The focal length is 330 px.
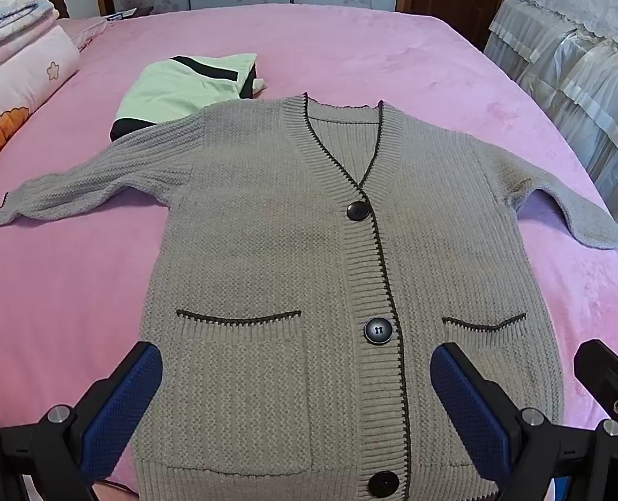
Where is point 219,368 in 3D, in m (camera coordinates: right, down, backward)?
(-0.088, 0.117, -0.303)

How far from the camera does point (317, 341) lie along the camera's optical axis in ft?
1.07

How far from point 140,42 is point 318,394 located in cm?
132.5

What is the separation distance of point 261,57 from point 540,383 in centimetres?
93.8

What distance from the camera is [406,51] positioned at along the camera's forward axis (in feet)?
2.92

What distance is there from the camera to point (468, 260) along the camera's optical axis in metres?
0.40

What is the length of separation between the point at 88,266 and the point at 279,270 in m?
0.26

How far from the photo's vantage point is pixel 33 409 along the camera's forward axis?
0.805 ft

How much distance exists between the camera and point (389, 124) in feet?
1.85

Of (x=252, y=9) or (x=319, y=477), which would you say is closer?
(x=319, y=477)

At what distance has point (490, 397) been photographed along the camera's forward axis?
0.08 m

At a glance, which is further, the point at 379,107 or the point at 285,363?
the point at 379,107

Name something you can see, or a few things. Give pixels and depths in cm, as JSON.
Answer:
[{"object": "grey-brown knitted cardigan", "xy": [294, 265], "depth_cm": 38.3}, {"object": "pink bed", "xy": [26, 307], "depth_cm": 31.7}]

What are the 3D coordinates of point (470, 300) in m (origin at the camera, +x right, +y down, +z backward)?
(0.196, 0.059, -0.362)

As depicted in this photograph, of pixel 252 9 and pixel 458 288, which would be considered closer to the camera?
pixel 458 288

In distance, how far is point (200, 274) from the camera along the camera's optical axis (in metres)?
0.36

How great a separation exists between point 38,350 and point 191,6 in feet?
7.74

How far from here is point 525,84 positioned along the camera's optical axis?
1238 millimetres
